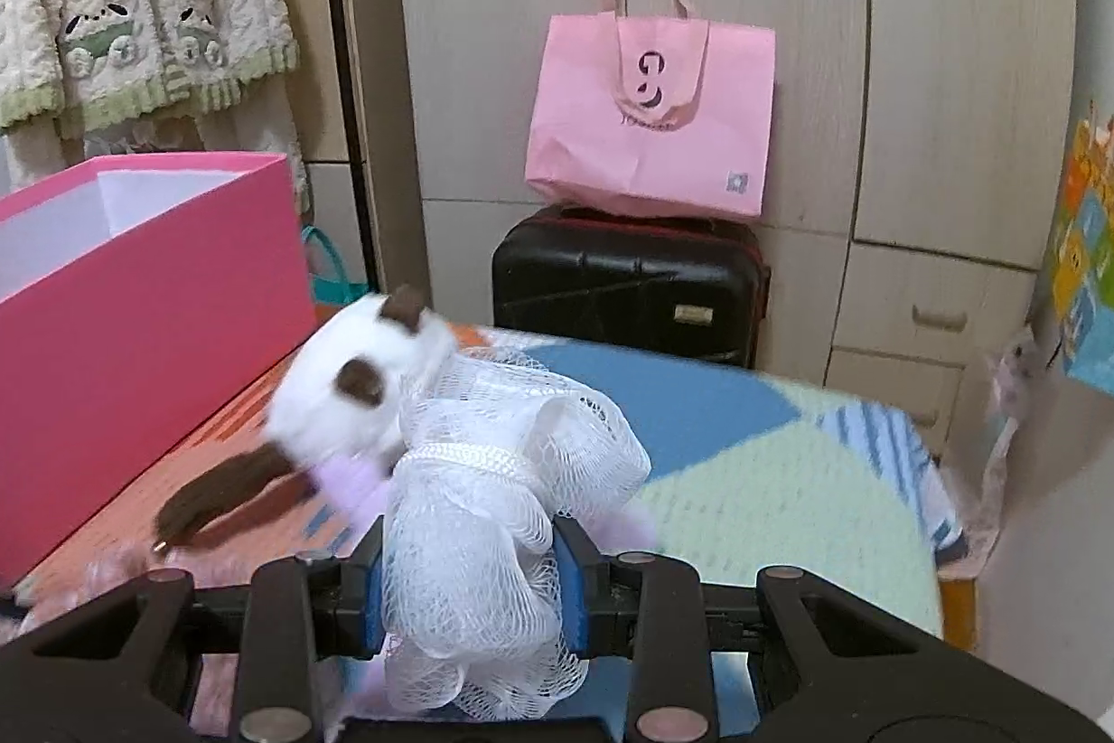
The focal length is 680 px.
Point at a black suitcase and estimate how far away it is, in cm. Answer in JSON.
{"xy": [670, 285], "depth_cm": 80.0}
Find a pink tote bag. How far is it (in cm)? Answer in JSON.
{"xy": [650, 113], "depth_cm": 80.0}
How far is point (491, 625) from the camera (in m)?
0.113
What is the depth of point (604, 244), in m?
0.845
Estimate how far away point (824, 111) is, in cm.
80.9
